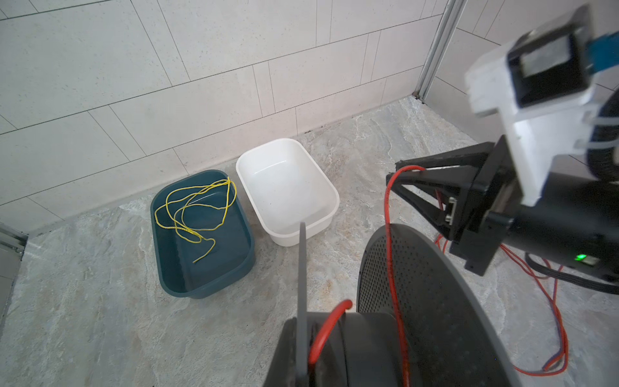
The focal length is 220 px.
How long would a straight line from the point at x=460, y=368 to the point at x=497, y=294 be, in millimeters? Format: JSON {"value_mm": 424}
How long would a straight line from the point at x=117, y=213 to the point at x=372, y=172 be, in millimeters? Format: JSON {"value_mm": 626}
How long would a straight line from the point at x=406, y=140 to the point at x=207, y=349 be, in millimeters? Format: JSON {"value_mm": 647}
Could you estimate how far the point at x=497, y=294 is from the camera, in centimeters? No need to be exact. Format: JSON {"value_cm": 38}
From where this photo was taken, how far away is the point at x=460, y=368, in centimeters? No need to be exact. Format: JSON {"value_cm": 8}
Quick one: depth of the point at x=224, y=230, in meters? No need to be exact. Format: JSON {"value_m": 0.46}
